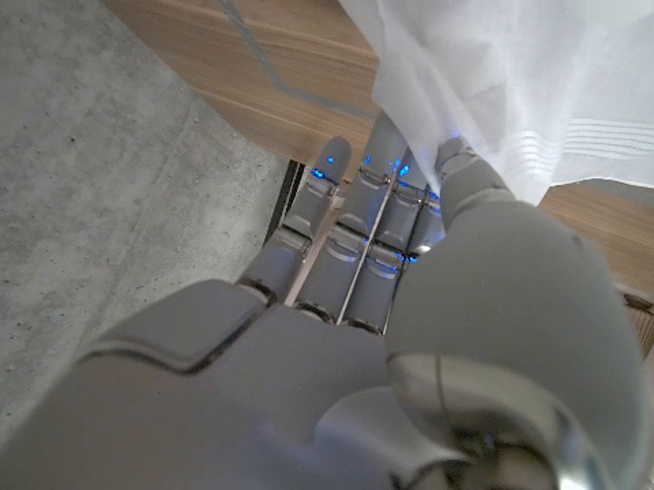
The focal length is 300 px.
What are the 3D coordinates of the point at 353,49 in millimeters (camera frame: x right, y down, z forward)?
(23, -148, 251)

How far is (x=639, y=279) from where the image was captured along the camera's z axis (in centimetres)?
36.8

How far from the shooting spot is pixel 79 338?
18.73 inches

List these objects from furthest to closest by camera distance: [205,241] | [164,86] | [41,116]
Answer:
[205,241], [164,86], [41,116]

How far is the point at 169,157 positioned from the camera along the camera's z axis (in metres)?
0.491

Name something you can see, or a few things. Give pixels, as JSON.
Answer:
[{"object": "napkin", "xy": [586, 94]}]

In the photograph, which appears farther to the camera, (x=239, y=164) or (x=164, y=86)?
(x=239, y=164)

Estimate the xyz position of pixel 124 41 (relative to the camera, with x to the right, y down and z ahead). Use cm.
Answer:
(-24.0, -22.6, 40.2)

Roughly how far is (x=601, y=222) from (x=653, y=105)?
0.187m

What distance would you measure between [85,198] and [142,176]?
71 mm

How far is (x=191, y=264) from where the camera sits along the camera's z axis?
1.923 ft

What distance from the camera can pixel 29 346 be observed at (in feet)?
1.412

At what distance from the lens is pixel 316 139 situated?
0.456m

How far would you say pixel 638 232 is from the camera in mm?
285

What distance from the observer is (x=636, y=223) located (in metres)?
0.275

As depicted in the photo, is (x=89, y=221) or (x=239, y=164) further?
(x=239, y=164)

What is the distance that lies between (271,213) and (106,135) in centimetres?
33.5

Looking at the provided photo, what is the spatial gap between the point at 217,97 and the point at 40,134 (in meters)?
0.202
